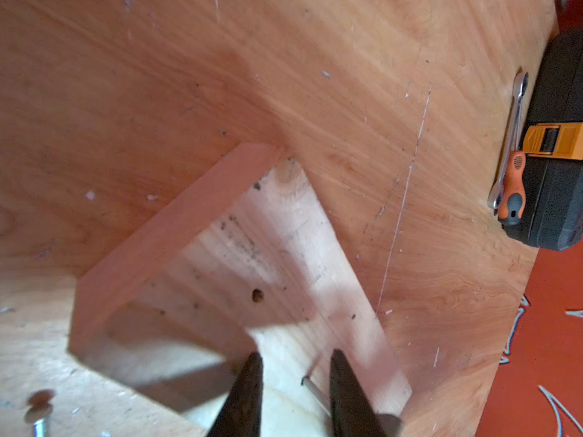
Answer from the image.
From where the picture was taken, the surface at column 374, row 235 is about 193 millimetres away.
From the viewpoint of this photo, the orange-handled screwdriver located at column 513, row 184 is 309 millimetres away.
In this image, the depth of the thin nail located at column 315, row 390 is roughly 122 millimetres.
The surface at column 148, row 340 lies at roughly 73 millimetres from the camera.
